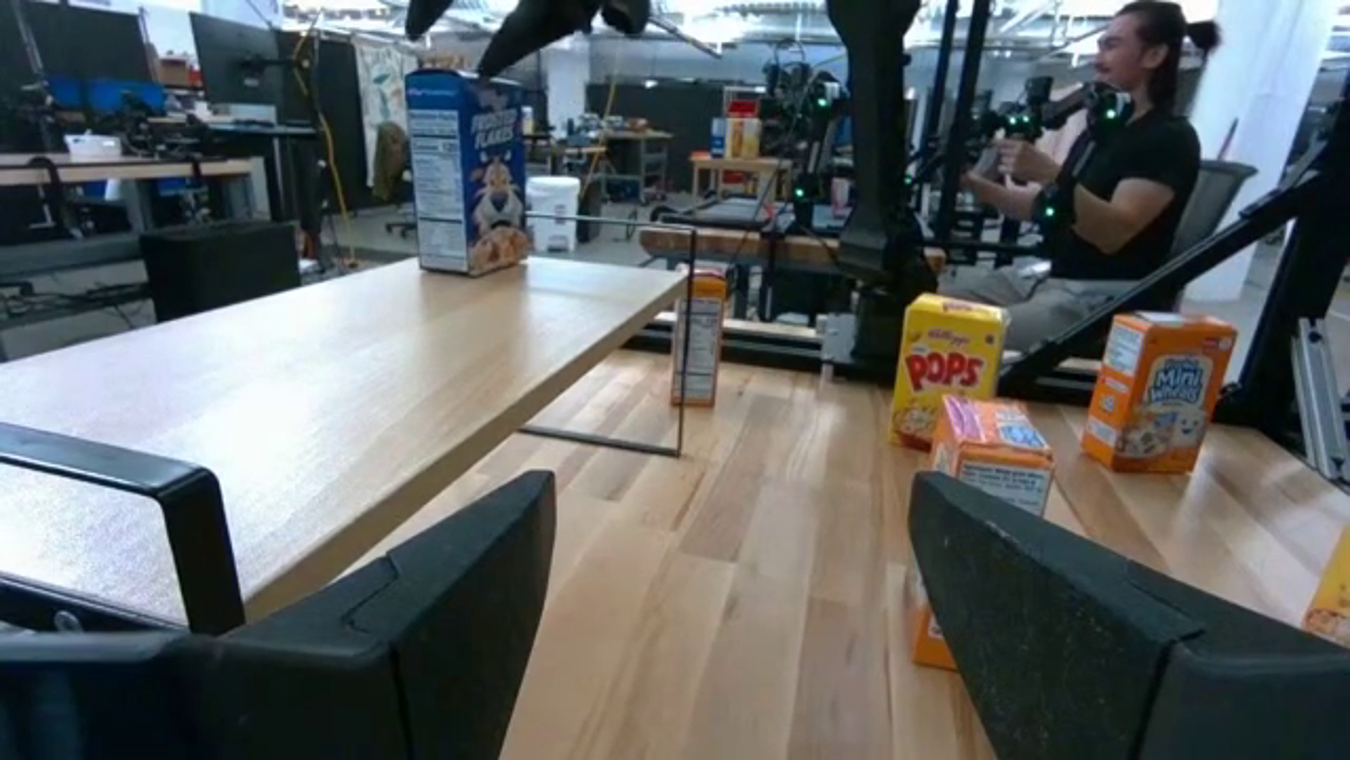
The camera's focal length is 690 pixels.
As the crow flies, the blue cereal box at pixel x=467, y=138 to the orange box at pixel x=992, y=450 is 342 mm.
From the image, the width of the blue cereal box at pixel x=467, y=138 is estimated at 73 mm.
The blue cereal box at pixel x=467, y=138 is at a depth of 416 mm.
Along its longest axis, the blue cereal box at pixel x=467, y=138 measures 119 mm.
